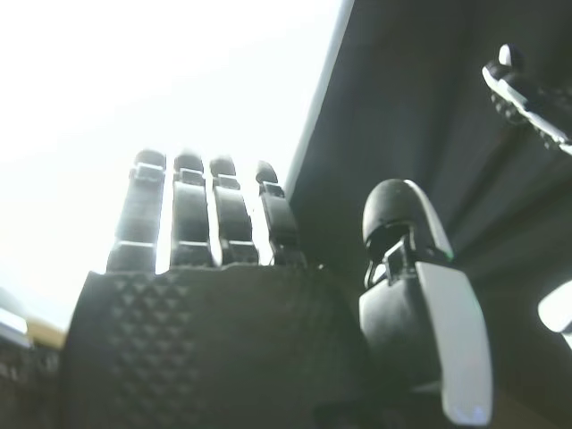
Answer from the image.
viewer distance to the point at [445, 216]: 0.718 m.
